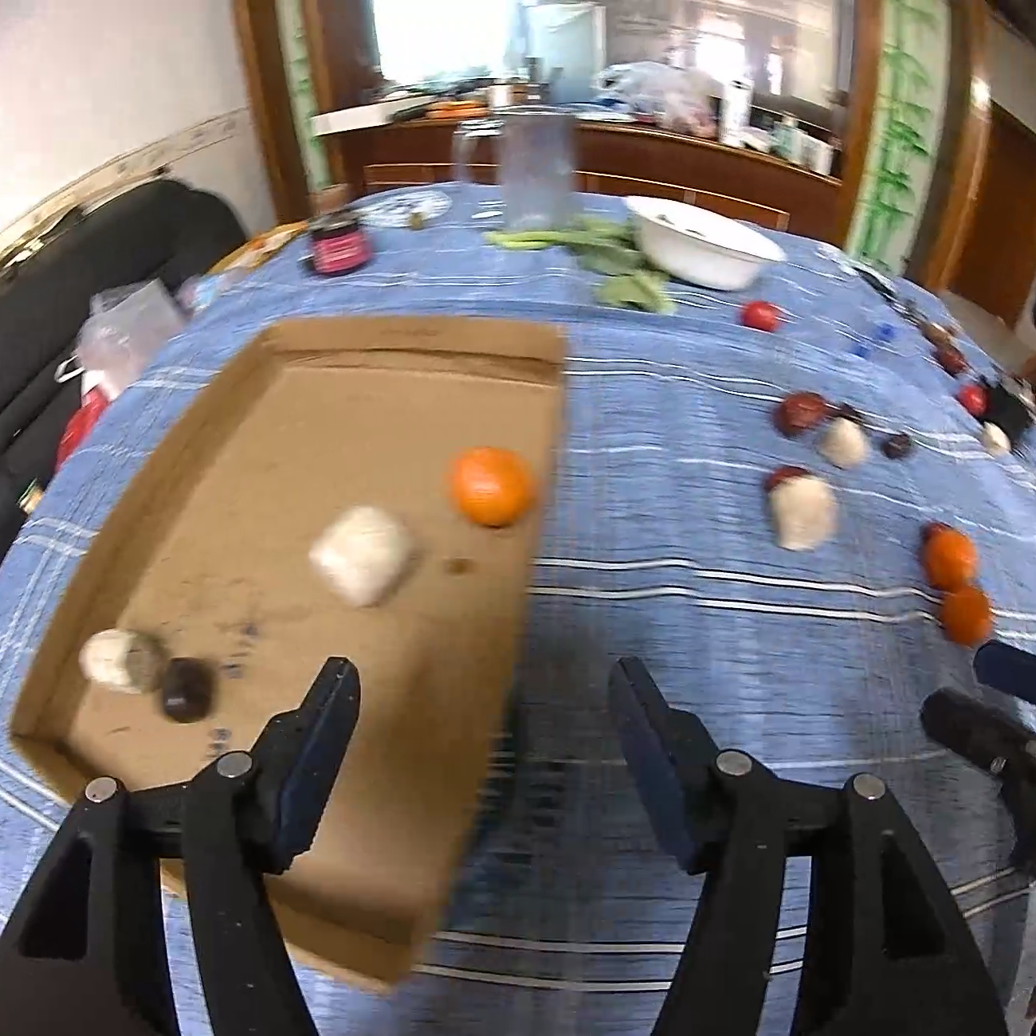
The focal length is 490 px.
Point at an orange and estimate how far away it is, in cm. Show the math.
Location: (491, 486)
Edge pixels: (450, 483), (538, 493)
Apparent size = sqrt((538 - 450)^2 + (493 - 483)^2) = 89 px
Actual size: about 3.8 cm
Depth = focal length * actual size / apparent size = 490 * 3.8 / 89 = 20.9 cm
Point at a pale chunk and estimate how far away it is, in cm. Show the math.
Location: (361, 555)
Edge pixels: (330, 589), (400, 519)
Apparent size = sqrt((400 - 330)^2 + (589 - 519)^2) = 99 px
Actual size: about 3.9 cm
Depth = focal length * actual size / apparent size = 490 * 3.9 / 99 = 19.3 cm
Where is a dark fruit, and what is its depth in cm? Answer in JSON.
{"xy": [186, 689], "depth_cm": 16.1}
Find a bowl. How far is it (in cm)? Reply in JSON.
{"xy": [702, 242], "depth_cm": 31.5}
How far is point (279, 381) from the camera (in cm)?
30.8
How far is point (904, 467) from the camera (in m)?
0.241
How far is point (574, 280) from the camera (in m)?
0.364
